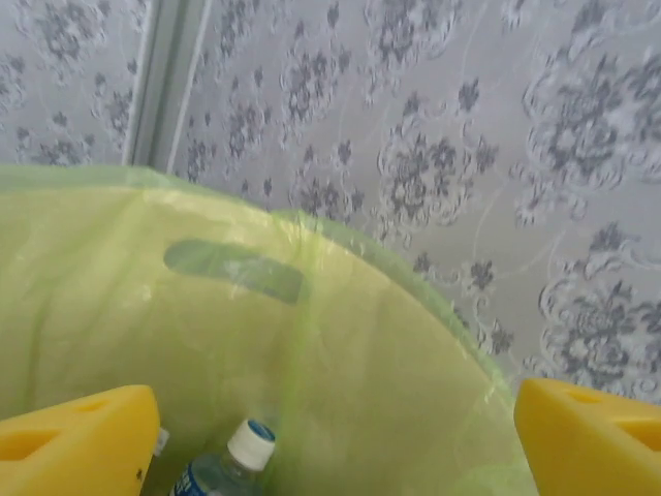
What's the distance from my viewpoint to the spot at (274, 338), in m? 0.263
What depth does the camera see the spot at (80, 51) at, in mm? 362
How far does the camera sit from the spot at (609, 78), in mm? 153
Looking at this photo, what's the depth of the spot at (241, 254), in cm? 23.4
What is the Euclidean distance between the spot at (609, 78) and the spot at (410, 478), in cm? 20.7
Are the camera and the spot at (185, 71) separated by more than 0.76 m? no
